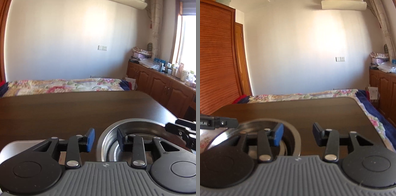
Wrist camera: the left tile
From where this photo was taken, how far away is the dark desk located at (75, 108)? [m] That's 0.333m.
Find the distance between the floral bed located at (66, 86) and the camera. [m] 1.205m.
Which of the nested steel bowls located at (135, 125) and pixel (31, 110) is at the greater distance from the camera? I think pixel (31, 110).
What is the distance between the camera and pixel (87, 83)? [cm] About 131.3cm.
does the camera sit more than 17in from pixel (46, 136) no
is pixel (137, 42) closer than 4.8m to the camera yes
